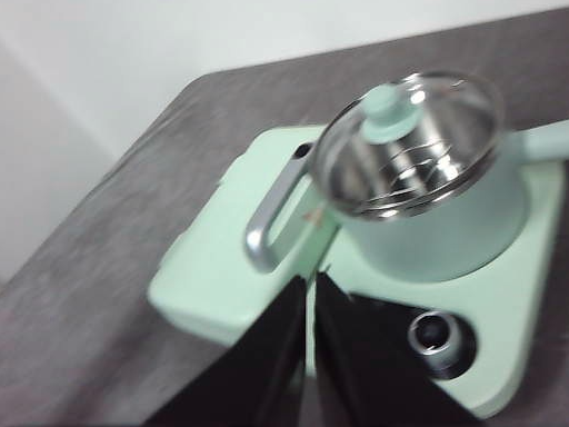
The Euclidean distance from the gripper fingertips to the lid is 28.2 centimeters.
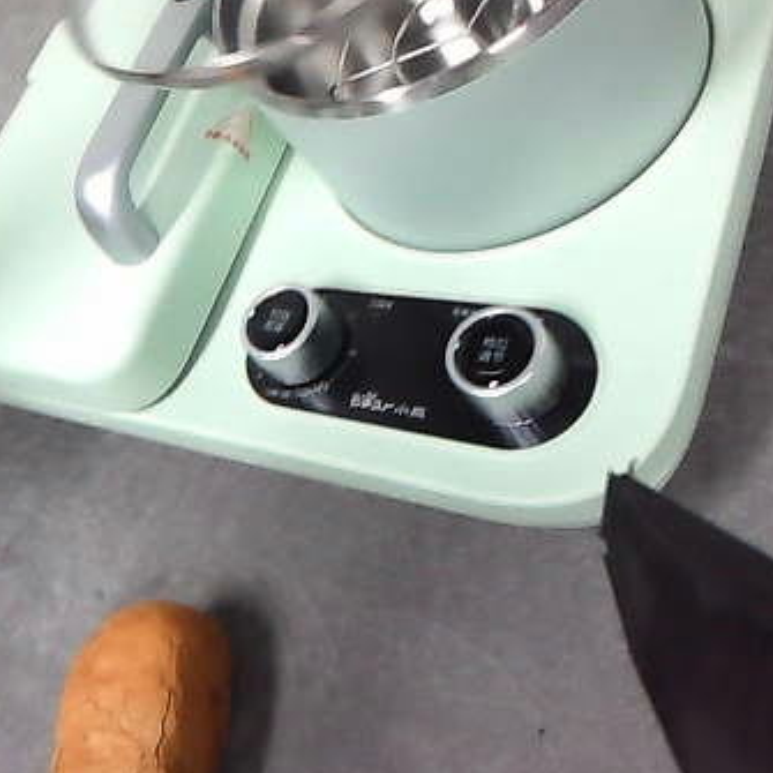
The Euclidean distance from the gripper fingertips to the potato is 26.7 centimeters.
